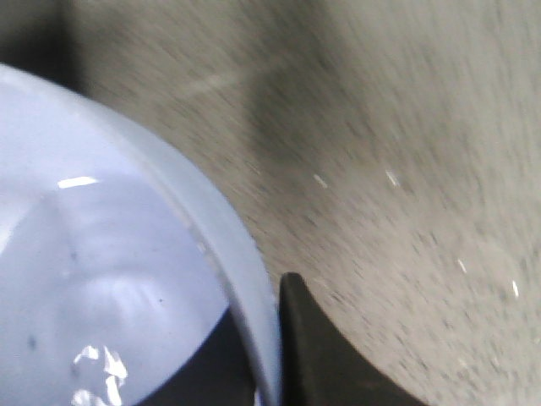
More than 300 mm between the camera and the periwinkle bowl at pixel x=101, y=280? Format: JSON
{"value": false}

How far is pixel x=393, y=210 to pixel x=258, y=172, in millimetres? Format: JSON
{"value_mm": 76}

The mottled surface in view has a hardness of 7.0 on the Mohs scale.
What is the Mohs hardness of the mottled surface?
The mottled surface has a Mohs hardness of 7.0.

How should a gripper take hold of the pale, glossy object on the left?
Gently pinch its rim.

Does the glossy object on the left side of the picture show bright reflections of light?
Yes, it does.

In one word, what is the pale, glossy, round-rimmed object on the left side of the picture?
Bowl

